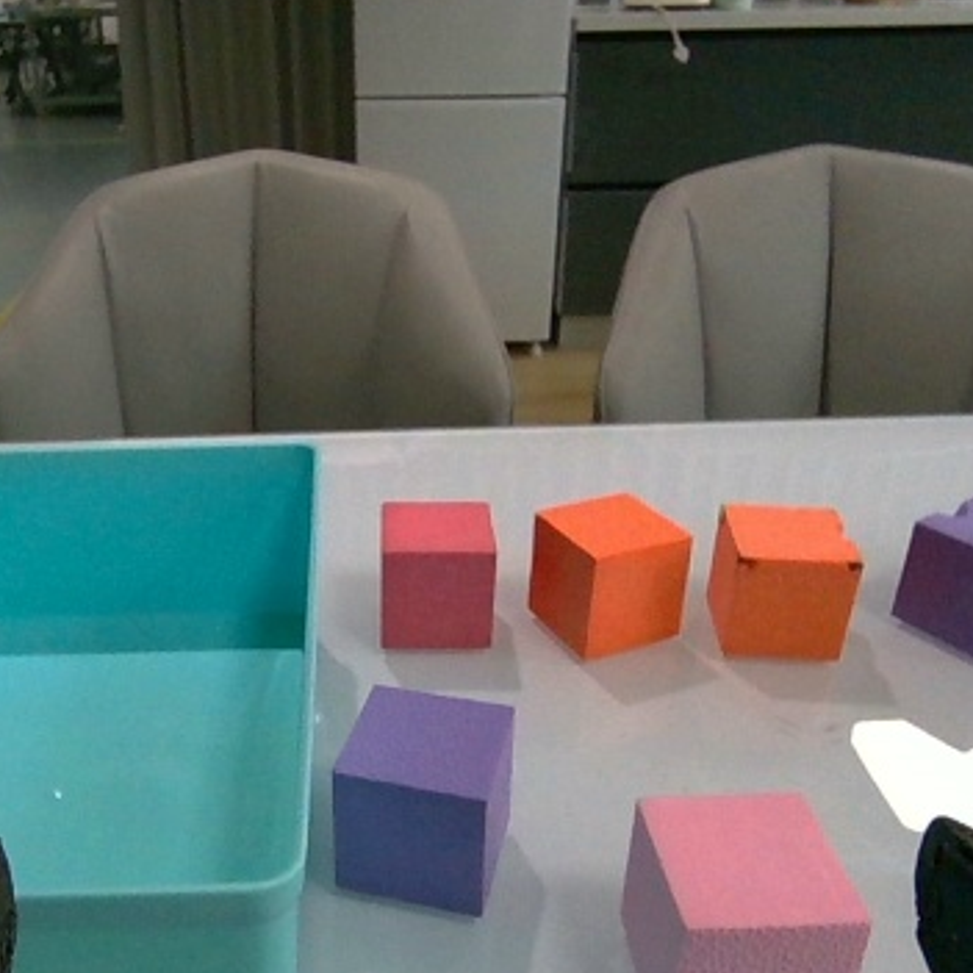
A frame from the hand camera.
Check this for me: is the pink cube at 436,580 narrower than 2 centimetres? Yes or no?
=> No.
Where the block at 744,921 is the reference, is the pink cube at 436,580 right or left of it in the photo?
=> Left.
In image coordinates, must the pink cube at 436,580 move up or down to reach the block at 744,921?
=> Down.
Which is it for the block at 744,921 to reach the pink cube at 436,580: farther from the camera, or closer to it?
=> Farther.
